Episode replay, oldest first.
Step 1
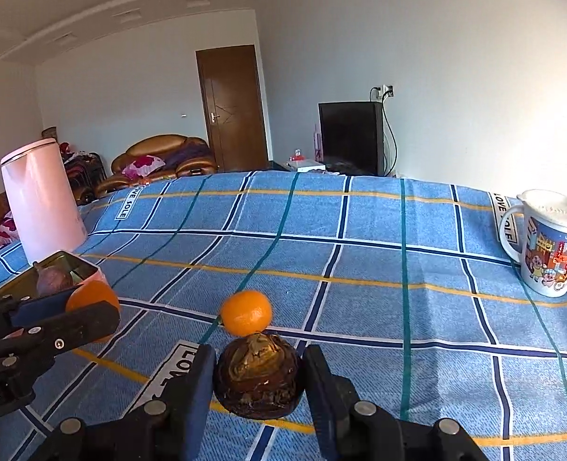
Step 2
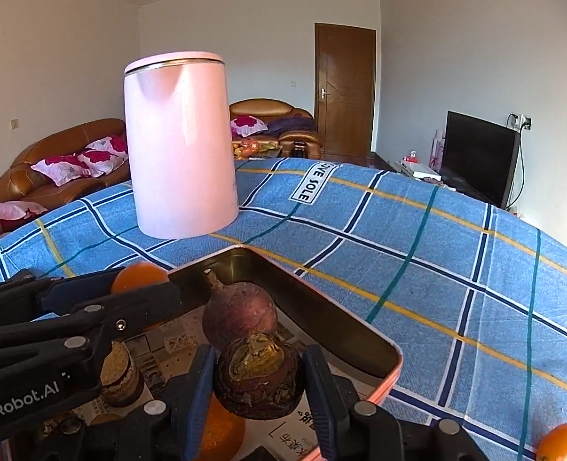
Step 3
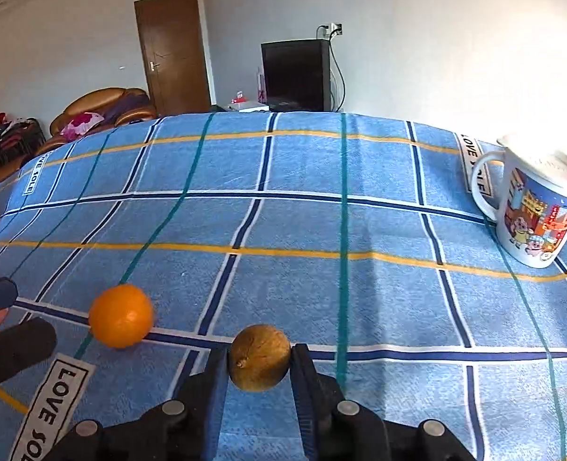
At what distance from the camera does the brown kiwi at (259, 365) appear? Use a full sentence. The brown kiwi at (259, 365) appears at a camera distance of 0.10 meters.
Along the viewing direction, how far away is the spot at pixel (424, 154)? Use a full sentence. Measured from the camera, the spot at pixel (424, 154) is 0.28 meters away.
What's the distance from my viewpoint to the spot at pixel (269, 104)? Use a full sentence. The depth at the spot at pixel (269, 104) is 2.02 meters.
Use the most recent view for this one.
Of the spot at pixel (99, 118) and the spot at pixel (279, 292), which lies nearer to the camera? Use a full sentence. For the spot at pixel (99, 118) versus the spot at pixel (279, 292), closer to the camera is the spot at pixel (279, 292).
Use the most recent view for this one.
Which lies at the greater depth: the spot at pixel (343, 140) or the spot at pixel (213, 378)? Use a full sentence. Of the spot at pixel (343, 140) and the spot at pixel (213, 378), the more distant from the viewpoint is the spot at pixel (343, 140).
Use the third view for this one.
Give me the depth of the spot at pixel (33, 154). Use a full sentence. The distance between the camera and the spot at pixel (33, 154) comes out to 2.58 meters.
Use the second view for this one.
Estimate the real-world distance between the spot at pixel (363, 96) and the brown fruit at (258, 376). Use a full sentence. The spot at pixel (363, 96) and the brown fruit at (258, 376) are 4.53 meters apart.
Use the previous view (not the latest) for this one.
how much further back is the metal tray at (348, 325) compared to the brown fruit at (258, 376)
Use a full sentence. Taking the brown fruit at (258, 376) as the reference, the metal tray at (348, 325) is farther away by 0.06 meters.
